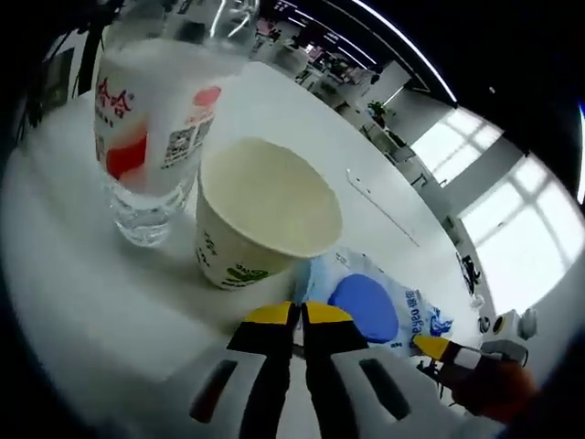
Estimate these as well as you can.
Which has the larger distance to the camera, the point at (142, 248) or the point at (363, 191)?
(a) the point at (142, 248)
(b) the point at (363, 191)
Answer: (b)
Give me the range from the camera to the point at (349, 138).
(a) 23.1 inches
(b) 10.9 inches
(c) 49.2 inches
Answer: (a)
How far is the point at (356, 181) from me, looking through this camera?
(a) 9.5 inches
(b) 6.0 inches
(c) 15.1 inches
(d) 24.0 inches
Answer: (c)
